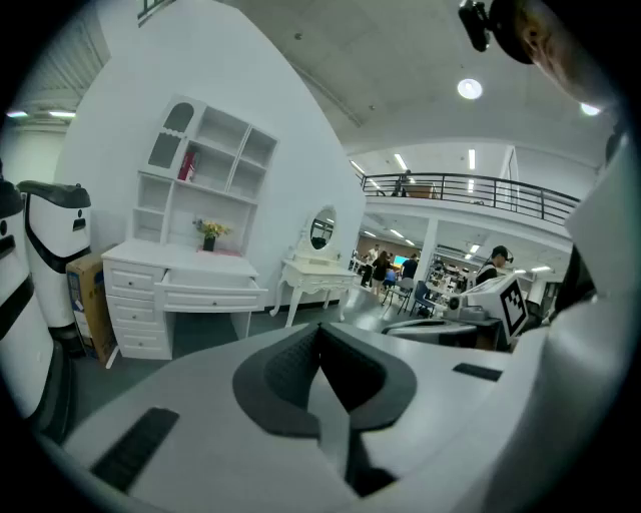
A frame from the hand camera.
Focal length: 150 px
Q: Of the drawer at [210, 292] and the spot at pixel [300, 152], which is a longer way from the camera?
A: the spot at pixel [300, 152]
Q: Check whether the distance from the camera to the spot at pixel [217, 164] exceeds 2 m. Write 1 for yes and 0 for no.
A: 0
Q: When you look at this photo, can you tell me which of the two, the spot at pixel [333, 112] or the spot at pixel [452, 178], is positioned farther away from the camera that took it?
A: the spot at pixel [333, 112]
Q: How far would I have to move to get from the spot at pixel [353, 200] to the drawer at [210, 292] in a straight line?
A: 2.36 m
